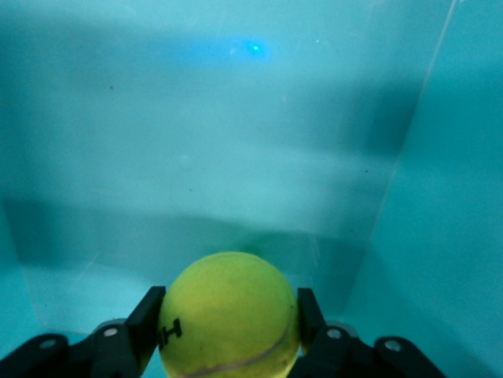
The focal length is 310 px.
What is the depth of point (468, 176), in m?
0.11
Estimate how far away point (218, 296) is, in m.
0.12
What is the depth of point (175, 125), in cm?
15.3
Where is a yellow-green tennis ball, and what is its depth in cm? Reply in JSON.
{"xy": [229, 314], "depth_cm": 11.5}
